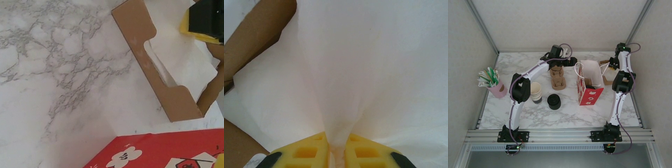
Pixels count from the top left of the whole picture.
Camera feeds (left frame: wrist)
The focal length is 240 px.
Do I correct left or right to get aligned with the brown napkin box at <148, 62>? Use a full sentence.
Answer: Relative to my fingers, the brown napkin box at <148, 62> is on my right.
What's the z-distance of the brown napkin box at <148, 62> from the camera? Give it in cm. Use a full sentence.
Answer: The brown napkin box at <148, 62> appears at a camera distance of 35.9 cm.
